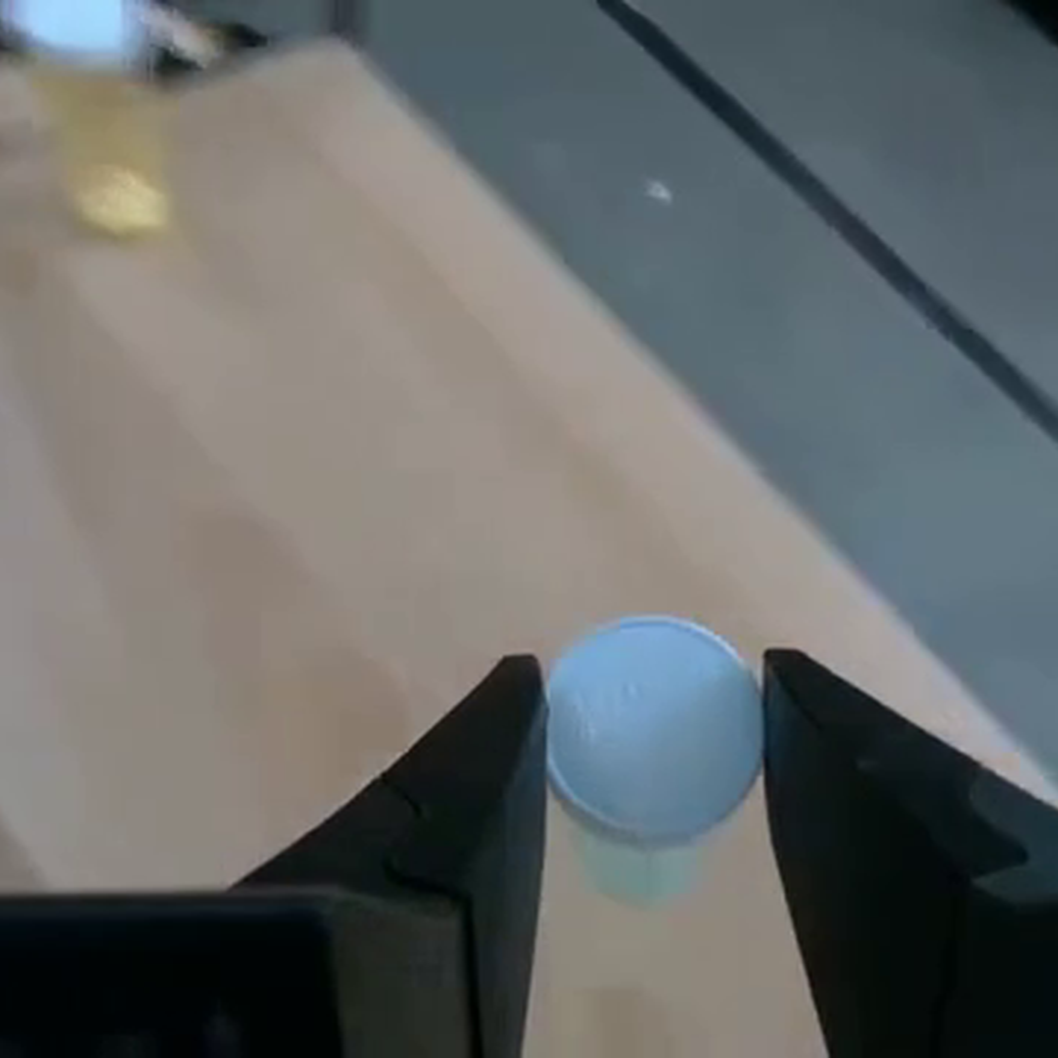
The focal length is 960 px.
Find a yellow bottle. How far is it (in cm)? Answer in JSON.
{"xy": [101, 48], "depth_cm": 20.2}
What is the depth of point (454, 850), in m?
0.063
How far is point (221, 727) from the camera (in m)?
0.206
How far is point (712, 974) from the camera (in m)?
0.208
